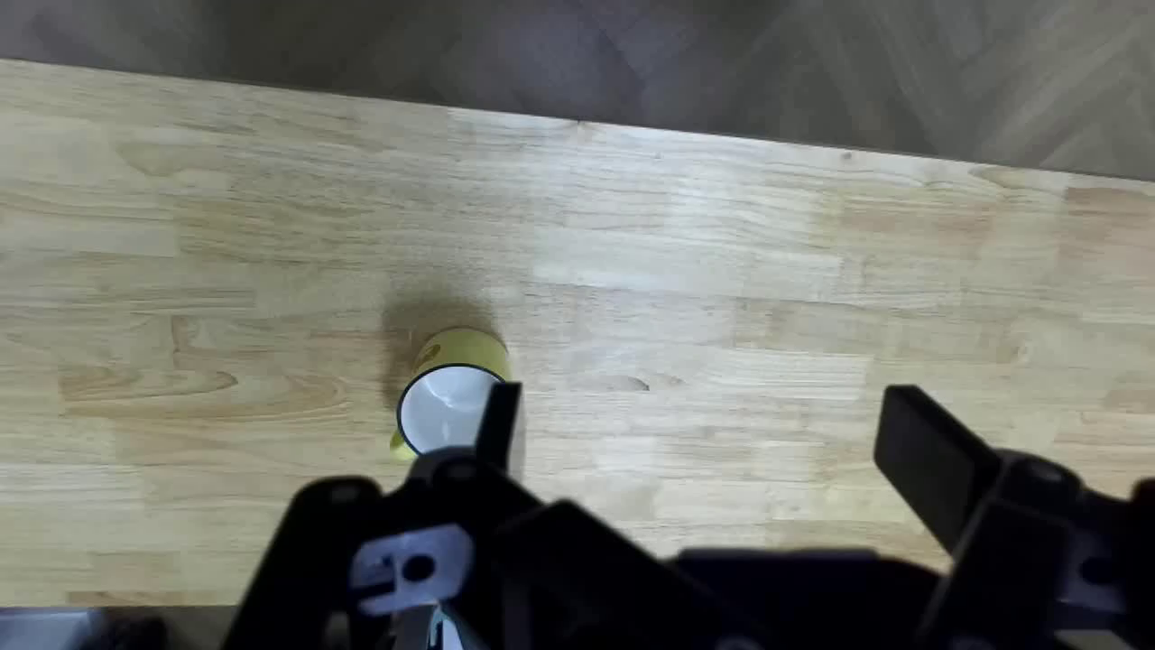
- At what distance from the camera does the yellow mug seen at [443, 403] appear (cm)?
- roughly 59.3 centimetres
